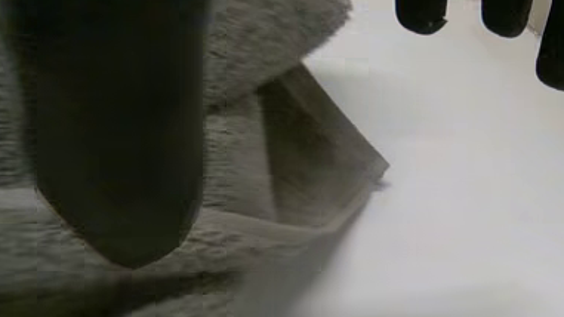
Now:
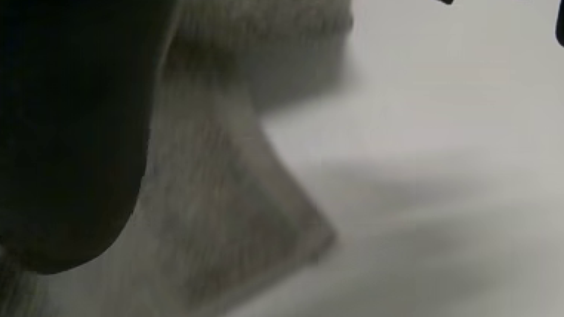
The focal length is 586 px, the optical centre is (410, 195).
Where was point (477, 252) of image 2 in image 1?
out of view
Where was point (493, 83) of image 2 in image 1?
out of view
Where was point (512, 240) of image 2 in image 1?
out of view
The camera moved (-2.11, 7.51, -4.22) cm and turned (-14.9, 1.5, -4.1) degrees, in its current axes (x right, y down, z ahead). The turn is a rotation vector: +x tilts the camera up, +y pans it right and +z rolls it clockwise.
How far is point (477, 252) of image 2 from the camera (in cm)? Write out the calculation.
Same point in image 1: out of view, so can't triangulate
Estimated depth ≈ 27.6 cm
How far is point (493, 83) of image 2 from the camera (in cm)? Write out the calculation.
Same point in image 1: out of view, so can't triangulate
Estimated depth ≈ 36.4 cm
